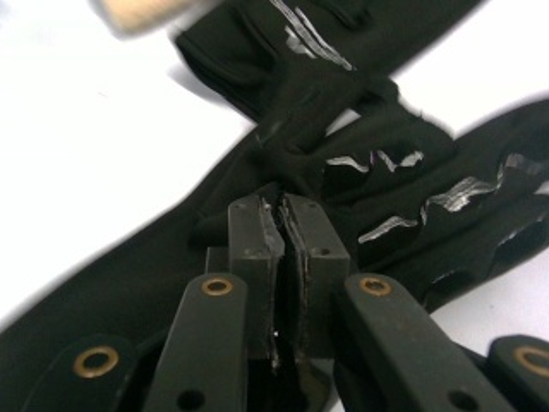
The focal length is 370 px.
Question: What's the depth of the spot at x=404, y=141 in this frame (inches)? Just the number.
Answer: 5.3

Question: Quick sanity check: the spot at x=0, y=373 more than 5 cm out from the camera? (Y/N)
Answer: Y.

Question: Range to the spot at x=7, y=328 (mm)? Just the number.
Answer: 122

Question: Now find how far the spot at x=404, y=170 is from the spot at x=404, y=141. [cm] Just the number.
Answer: 1.2

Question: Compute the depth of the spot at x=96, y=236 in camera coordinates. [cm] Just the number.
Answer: 14.8

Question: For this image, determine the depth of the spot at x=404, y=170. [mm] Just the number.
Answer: 130

